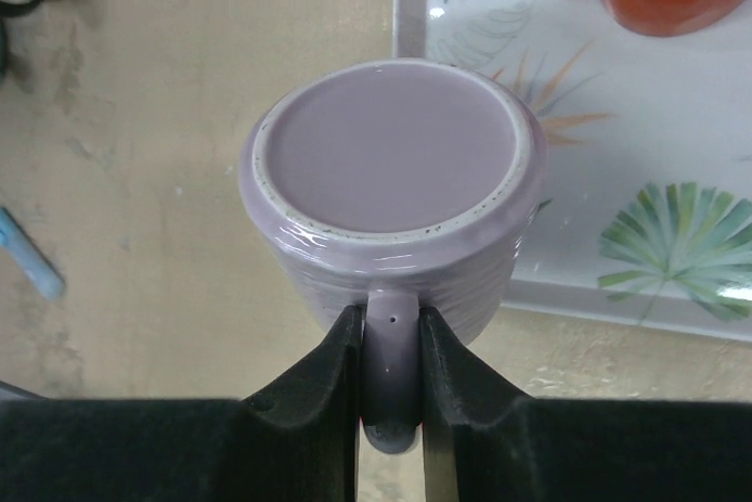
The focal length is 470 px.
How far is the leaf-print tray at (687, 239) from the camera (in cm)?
21.2
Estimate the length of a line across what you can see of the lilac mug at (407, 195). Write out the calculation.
Actual size ≈ 10.8 cm
Edge pixels: (341, 71), (480, 331)
Size in pixels = √((480 − 341)² + (331 − 71)²) = 295 px
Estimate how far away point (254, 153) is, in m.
0.152
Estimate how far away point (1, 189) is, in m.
0.462
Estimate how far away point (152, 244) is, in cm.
37.9
